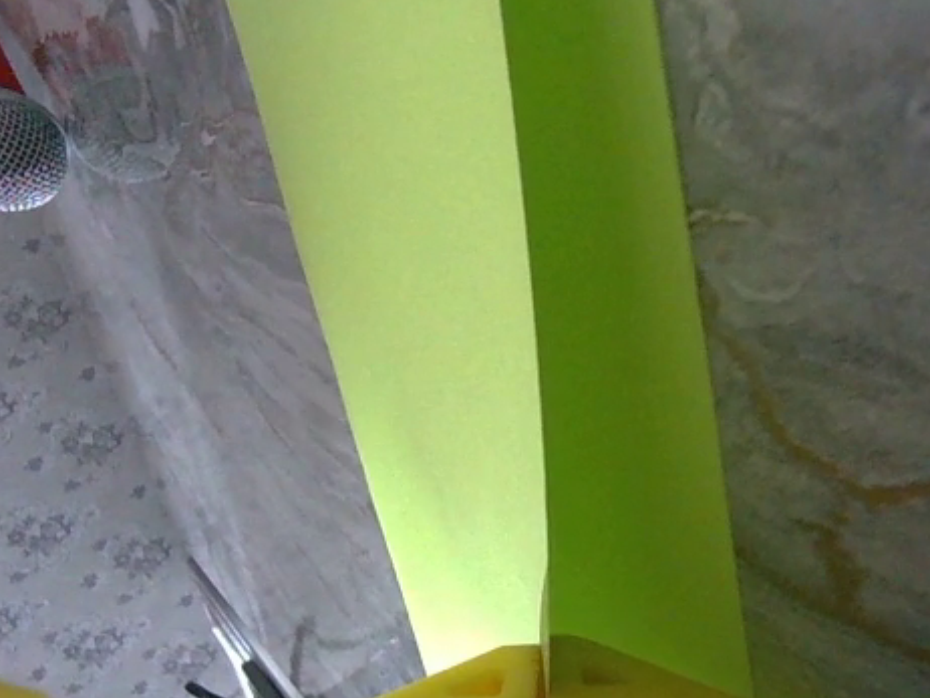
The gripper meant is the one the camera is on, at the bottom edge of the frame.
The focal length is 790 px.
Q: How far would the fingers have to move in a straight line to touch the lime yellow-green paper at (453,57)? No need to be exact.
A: 0.07 m.
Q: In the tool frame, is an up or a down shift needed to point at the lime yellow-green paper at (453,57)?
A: Up.
